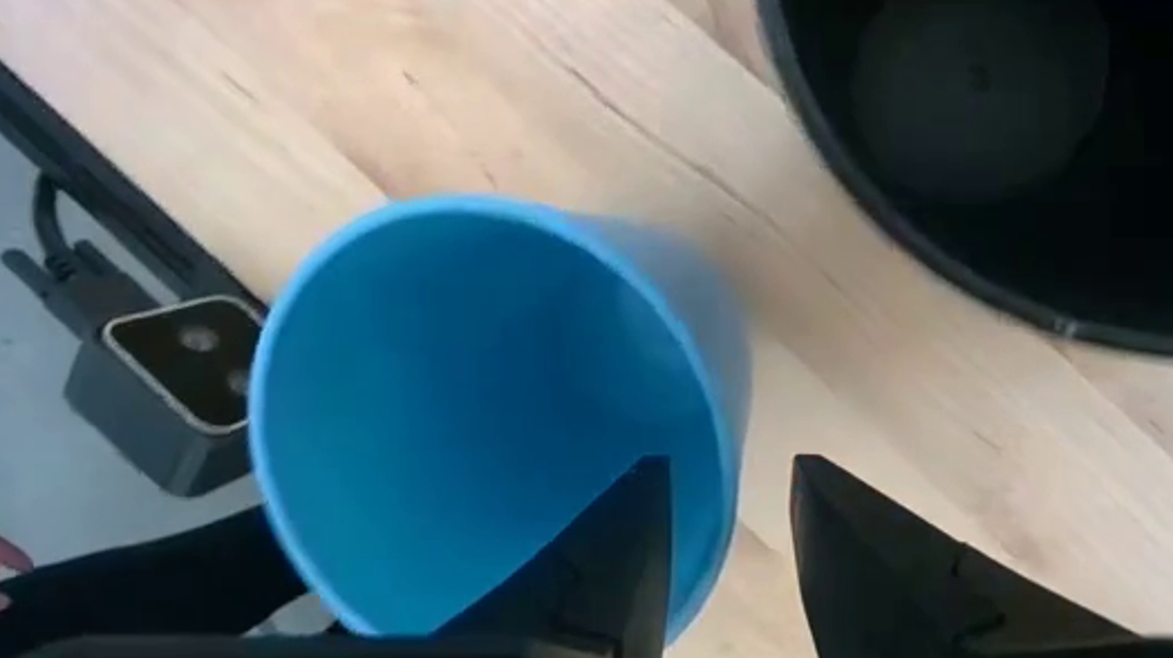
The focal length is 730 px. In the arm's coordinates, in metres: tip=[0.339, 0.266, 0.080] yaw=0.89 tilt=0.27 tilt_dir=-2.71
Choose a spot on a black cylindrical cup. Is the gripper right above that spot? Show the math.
Black cylindrical cup: at (1082, 133)
Where the gripper would land: (792, 351)
Error right in the picture ≈ 0.065 m
Error up in the picture ≈ 0.055 m
Picture right, in the arm's axes = (cos(yaw), sin(yaw)) = (cos(0.89), sin(0.89)) = (0.629, 0.777)
Picture up, in the arm's axes = (-sin(yaw), cos(yaw)) = (-0.777, 0.629)
Move = error right × picture right + error up × picture up = 0.065 × (0.629, 0.777) + 0.055 × (-0.777, 0.629) = (-0.002, 0.085) m
Goal = tip + move = (0.339, 0.266) + (-0.002, 0.085) = (0.337, 0.351) m
Distance to move = √((-0.002)² + 0.085²) = 0.085 m
Lined up (within 0.02 m)? 0.085 ≥ 0.02, so no
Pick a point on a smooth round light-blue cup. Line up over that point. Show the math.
Smooth round light-blue cup: at (489, 408)
Where the gripper would land: (792, 351)
Error right in the picture ≈ -0.062 m
Error up in the picture ≈ -0.006 m
Picture right, in the arm's axes = (cos(yaw), sin(yaw)) = (cos(0.89), sin(0.89)) = (0.629, 0.777)
Picture up, in the arm's axes = (-sin(yaw), cos(yaw)) = (-0.777, 0.629)
Move = error right × picture right + error up × picture up = -0.062 × (0.629, 0.777) + (-0.006) × (-0.777, 0.629) = (-0.034, -0.052) m
Goal = tip + move = (0.339, 0.266) + (-0.034, -0.052) = (0.305, 0.214) m
Distance to move = √((-0.034)² + (-0.052)²) = 0.062 m
Already lined up (within 0.02 m)? 0.062 ≥ 0.02, so no
